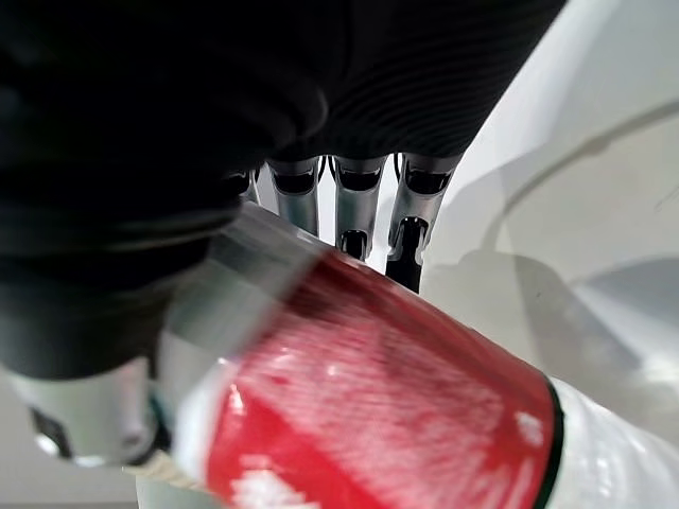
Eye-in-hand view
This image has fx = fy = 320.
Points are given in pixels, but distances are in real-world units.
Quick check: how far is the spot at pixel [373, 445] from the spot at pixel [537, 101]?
13.7 centimetres.
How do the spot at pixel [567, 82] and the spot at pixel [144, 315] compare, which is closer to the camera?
The spot at pixel [144, 315].
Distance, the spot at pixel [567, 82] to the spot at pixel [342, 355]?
12.9 centimetres.
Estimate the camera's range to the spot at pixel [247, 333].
7.4 centimetres.
